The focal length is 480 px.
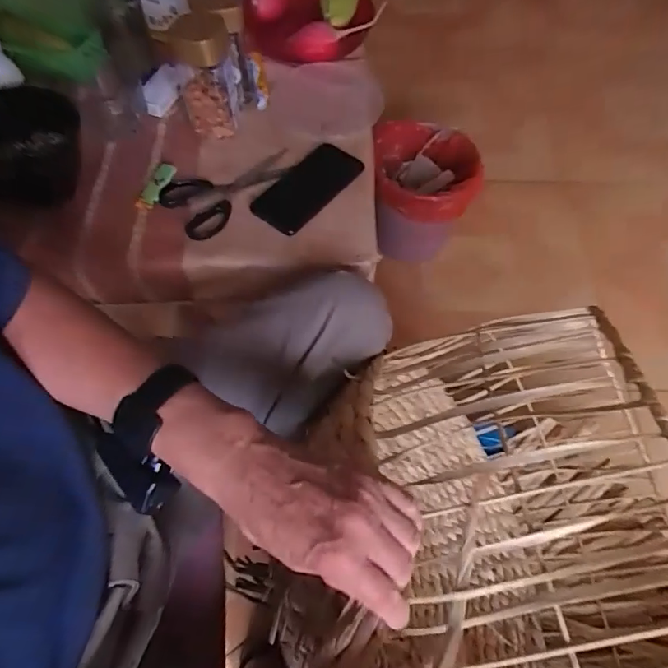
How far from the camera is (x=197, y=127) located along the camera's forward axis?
68.6 centimetres

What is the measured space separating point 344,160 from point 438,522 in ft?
1.955

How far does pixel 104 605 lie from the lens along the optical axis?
0.363m

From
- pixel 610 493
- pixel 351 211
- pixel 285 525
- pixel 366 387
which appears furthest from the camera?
pixel 610 493

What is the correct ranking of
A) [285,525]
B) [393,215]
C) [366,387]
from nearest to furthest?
[285,525] → [366,387] → [393,215]

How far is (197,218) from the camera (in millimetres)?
622

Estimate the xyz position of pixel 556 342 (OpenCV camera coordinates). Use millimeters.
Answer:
(316, 12, 679)

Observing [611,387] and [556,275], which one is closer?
[611,387]

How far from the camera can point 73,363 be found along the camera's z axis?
35.9 cm

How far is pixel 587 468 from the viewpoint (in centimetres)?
74.1

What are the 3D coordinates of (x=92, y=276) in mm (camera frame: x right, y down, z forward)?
(-307, -74, 609)

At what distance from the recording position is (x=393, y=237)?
3.526 feet

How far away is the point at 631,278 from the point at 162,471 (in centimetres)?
106.6

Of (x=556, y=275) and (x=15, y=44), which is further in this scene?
(x=556, y=275)

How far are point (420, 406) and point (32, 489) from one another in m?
0.549

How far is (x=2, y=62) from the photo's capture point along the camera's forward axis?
0.664 metres

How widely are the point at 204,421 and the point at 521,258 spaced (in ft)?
3.266

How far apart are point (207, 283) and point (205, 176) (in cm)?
16.2

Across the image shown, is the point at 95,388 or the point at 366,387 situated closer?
the point at 95,388

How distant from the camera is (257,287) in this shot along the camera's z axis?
24.46 inches

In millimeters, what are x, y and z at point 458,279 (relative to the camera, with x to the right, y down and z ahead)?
(304, -133, 1166)

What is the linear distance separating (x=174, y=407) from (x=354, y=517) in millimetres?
146

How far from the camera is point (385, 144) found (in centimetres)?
102.4
